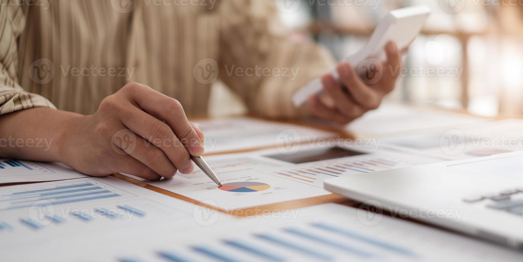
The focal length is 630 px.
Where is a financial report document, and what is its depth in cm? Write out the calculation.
Pixel: (280, 174)
Edges: (131, 176), (439, 160)
Size in the image = √((439 − 131)² + (176 − 160)²) = 308 px
True size ≈ 27.0 cm
Distance = focal length × true size ÷ size in the image = 630 × 27.0 ÷ 308 = 55.2 cm
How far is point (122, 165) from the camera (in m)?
0.524
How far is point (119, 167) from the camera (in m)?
0.525
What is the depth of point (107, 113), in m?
0.519
